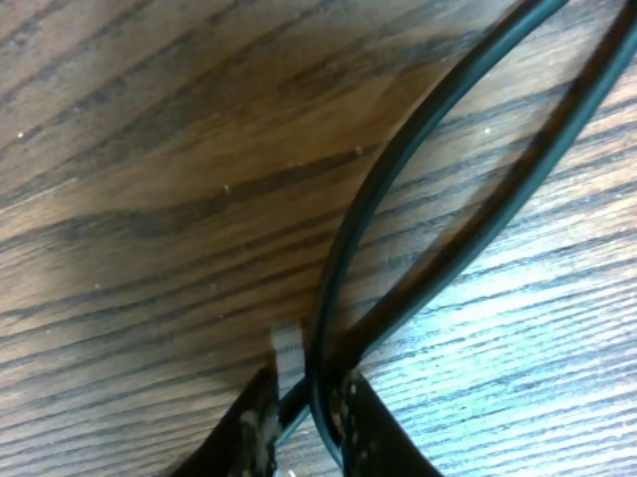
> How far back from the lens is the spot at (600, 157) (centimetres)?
7.5 cm
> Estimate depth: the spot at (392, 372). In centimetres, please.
9.5 cm
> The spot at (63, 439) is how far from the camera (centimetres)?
10.6 cm
